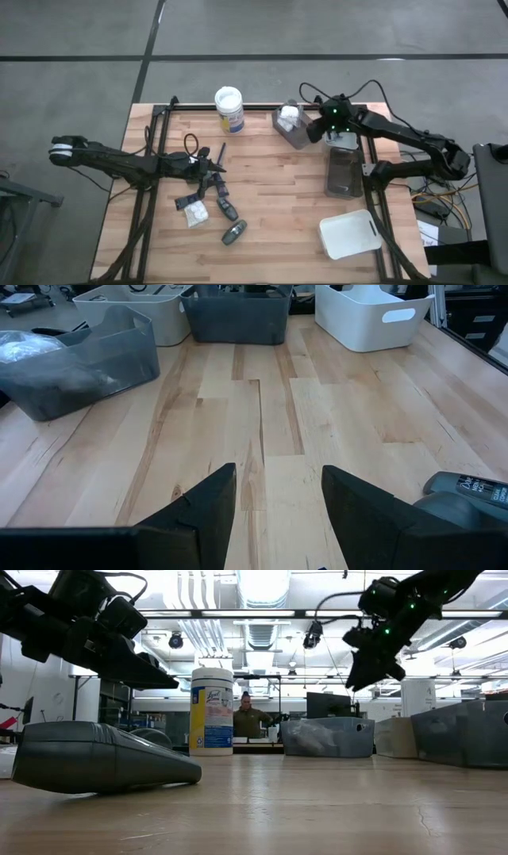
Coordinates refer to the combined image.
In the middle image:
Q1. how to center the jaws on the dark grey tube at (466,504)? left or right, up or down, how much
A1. Getting the TCP in line with the dark grey tube at (466,504) takes 13.9 cm to the right and 5.6 cm down.

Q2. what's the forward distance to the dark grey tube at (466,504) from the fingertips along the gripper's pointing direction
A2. The fingertips would come level with the dark grey tube at (466,504) after a forward move of 5.6 cm.

